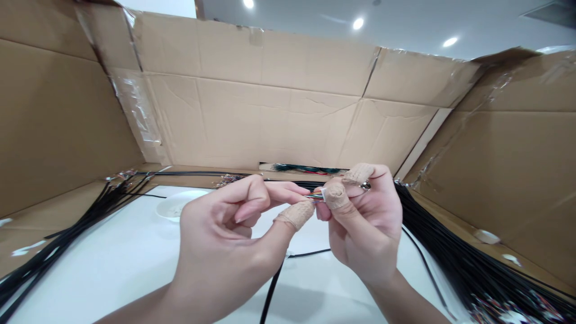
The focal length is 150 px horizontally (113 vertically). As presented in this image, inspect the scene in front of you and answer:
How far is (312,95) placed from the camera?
508 millimetres

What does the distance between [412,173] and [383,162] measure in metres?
0.167

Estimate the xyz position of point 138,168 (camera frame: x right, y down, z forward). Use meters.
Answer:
(-0.635, 0.043, 0.594)

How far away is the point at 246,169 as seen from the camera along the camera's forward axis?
66.6 cm

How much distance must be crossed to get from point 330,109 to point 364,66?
19.1 cm

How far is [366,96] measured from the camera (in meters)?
0.518

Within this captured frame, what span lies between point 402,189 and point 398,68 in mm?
568

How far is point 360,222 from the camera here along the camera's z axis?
0.101 m

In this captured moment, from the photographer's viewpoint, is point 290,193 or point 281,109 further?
point 281,109

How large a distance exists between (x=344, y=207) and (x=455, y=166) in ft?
2.393

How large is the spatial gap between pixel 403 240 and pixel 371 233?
1.453ft

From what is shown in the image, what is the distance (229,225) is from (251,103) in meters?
0.538

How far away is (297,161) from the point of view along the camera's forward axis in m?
0.655

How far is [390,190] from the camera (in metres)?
0.116

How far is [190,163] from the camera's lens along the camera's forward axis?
64.9cm

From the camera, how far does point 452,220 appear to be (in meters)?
0.487

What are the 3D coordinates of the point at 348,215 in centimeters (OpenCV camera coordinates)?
(4.1, 5.5, 10.7)

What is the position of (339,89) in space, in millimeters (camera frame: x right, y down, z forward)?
(158, -323, 499)

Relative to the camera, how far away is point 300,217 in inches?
3.98
